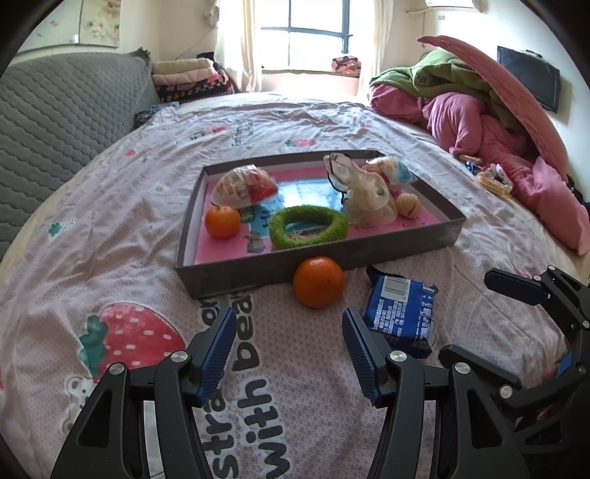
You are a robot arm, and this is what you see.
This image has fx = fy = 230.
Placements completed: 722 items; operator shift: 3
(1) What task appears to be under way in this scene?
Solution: The gripper appears to be picking up or sorting small items in and around a shallow box on a bed.
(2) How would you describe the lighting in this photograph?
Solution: The scene is lit by daylight entering through the window at the back of the room.
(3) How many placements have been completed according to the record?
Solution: 722 items
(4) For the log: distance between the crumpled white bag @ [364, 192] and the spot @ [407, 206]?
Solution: It's about 6.9 cm.
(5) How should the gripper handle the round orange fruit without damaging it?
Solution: It should close slowly around the middle of the fruit and apply only gentle pressure.
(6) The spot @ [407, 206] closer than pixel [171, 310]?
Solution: No
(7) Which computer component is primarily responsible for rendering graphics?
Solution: The graphics processing unit
